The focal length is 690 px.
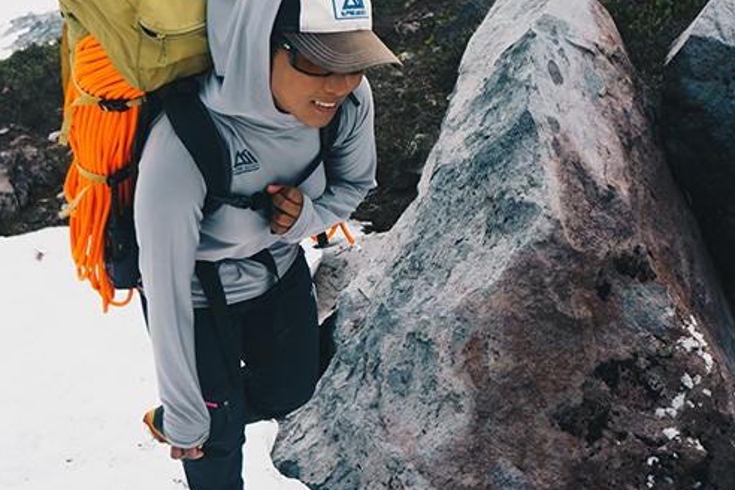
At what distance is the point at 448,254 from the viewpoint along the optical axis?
4601mm

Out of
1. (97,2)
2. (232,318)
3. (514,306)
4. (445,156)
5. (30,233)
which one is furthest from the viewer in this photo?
(30,233)

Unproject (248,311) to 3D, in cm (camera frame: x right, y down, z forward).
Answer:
(-59, 33, 337)

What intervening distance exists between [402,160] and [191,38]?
7.04 meters

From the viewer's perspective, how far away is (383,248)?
548 centimetres

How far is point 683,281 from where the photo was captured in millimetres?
4866

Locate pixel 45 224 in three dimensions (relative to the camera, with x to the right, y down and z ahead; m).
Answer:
(-4.80, -0.30, 9.97)

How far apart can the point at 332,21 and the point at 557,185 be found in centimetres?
242

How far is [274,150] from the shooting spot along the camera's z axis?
282cm

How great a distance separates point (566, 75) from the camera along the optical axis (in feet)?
16.1

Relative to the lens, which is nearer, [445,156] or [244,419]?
[244,419]

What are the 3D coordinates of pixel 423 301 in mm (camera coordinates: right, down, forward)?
(363, 369, 4580)

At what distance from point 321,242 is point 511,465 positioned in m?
1.89

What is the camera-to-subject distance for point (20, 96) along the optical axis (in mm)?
14735

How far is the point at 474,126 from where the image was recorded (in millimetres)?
4864

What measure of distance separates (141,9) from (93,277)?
1.33 meters

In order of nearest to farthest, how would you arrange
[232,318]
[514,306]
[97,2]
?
[97,2] → [232,318] → [514,306]

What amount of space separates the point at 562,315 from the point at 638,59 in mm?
5575

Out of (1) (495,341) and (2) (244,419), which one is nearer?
(2) (244,419)

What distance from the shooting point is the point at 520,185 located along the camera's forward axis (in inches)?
171

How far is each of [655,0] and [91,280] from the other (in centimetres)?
950

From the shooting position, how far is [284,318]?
348 centimetres

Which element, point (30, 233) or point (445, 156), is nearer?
point (445, 156)
